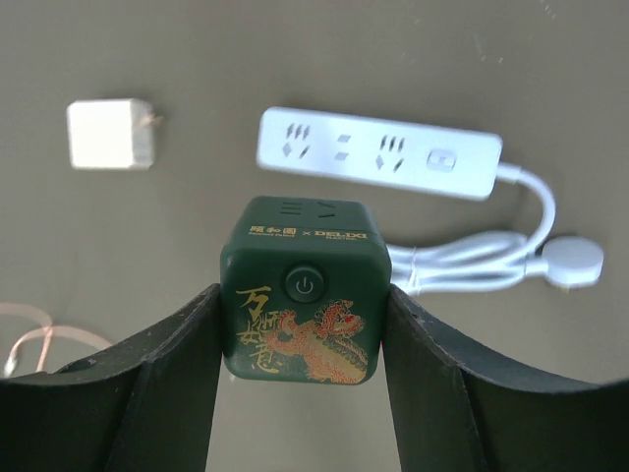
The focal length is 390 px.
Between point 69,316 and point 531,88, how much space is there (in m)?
0.46

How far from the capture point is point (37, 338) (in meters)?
0.40

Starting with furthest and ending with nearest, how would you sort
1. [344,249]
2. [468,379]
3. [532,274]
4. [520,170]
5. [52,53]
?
[52,53] → [532,274] → [520,170] → [344,249] → [468,379]

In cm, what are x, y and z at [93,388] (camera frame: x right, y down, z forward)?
(-3.1, 2.1, 5.4)

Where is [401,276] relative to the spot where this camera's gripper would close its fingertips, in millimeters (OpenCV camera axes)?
(71, 9, 150)

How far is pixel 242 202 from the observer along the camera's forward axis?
0.34 metres

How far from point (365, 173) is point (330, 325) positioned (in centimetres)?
18.0

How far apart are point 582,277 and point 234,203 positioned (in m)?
0.27

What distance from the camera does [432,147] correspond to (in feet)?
0.90

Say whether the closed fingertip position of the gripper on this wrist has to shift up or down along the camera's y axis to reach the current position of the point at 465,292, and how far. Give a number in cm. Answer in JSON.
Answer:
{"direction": "down", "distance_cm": 2.2}

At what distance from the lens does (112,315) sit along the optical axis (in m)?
0.38

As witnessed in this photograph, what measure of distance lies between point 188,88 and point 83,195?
147 millimetres

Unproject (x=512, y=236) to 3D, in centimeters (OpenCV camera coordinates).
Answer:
(14.6, -0.2, 28.2)

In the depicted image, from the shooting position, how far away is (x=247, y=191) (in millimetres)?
332

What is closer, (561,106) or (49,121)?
(561,106)

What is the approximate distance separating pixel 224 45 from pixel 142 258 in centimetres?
20.4

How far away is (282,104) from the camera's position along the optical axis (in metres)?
0.32

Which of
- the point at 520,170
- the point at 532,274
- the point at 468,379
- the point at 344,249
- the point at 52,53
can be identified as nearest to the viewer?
the point at 468,379

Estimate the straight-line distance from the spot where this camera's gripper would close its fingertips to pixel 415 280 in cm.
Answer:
16.8

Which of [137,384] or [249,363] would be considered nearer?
[137,384]

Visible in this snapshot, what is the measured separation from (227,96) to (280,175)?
80mm

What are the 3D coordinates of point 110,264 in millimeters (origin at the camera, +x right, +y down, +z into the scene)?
(-197, 24, 370)

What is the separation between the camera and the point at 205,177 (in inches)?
13.31

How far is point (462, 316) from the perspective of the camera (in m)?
0.31

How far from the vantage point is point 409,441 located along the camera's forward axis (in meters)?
0.10

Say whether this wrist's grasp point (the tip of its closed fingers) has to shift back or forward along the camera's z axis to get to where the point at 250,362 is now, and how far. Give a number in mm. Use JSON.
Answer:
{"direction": "back", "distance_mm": 19}

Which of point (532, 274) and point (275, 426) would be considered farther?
point (275, 426)
